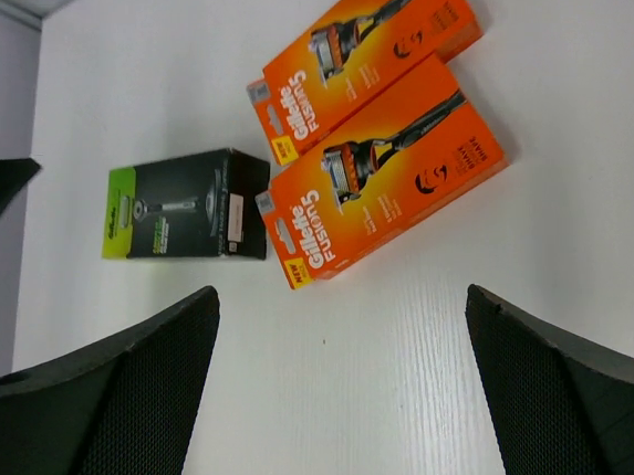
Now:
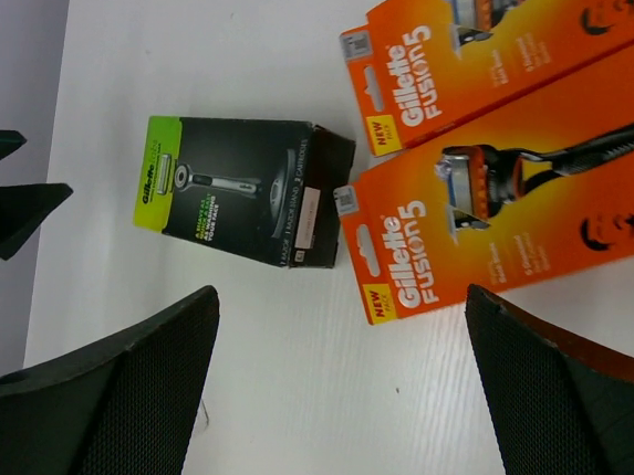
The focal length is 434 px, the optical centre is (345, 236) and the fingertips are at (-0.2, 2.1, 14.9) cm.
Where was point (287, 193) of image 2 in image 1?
[217, 201]
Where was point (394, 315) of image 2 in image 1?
[309, 278]
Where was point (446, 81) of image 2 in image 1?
[319, 104]
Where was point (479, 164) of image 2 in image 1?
[348, 155]
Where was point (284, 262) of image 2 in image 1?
[221, 252]
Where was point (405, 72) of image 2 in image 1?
[293, 104]
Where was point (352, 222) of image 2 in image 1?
[271, 218]
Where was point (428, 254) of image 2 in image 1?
[325, 226]
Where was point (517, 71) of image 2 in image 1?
[361, 89]
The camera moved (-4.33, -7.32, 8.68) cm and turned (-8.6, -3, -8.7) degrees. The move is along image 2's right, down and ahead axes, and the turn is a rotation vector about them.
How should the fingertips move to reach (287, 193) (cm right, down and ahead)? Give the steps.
Match in image 1: (217, 201)
Lens distortion: small
With the camera's turn undone = (217, 201) rotated by (8.6, 3, 8.7) degrees = (250, 118)
Parallax in y = 118 - 193 = -75 px
Pixels from centre = 118 - 236 = -118 px
Depth = (focal length * move down - pixels from centre * move ahead) / parallax = (434 * (-7.32) - (-118) * 8.68) / (-75) = (-3176.88 - (-1024.24)) / (-75) = -2152.64 / (-75) = 28.7 cm
Right of the camera = (x - centre x) * depth / focal length = (287 - 345) * 28.7 / 434 = -3.8 cm
Down from the camera = (y - centre y) * depth / focal length = (193 - 236) * 28.7 / 434 = -2.8 cm
From the fingertips = (right, down, depth) - fingertips = (-3.8, -2.8, 28.7) - (-0.2, 2.1, 14.9) = (-3.6, -4.9, 13.8) cm
Between the fingers? no
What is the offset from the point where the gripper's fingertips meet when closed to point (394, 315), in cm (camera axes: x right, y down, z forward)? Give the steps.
Match in image 1: (309, 278)
Lens distortion: small
With the camera's turn undone = (309, 278) rotated by (8.6, 3, 8.7) degrees = (331, 209)
Parallax in y = 209 - 315 = -106 px
Pixels from centre = 209 - 236 = -27 px
Depth = (focal length * move down - pixels from centre * move ahead) / parallax = (434 * (-7.32) - (-27) * 8.68) / (-106) = (-3176.88 - (-234.36)) / (-106) = -2942.52 / (-106) = 27.8 cm
Right of the camera = (x - centre x) * depth / focal length = (394 - 345) * 27.8 / 434 = 3.1 cm
Down from the camera = (y - centre y) * depth / focal length = (315 - 236) * 27.8 / 434 = 5.1 cm
From the fingertips = (right, down, depth) - fingertips = (3.1, 5.1, 27.8) - (-0.2, 2.1, 14.9) = (3.3, 3.0, 12.9) cm
Between the fingers? no
